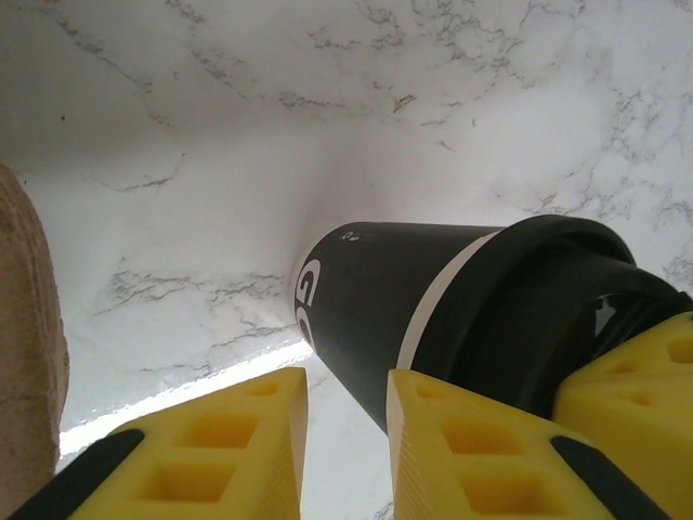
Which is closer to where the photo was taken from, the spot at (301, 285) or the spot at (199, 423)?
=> It's the spot at (199, 423).
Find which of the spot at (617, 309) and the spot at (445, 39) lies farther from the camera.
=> The spot at (445, 39) lies farther out.
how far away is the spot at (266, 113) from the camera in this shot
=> About 17.0 centimeters.
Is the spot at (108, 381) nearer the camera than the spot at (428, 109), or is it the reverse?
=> Looks like the spot at (108, 381).
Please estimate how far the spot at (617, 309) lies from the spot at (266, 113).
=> Around 13.9 centimeters.
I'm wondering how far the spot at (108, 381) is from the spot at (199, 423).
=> Around 11.2 centimeters.
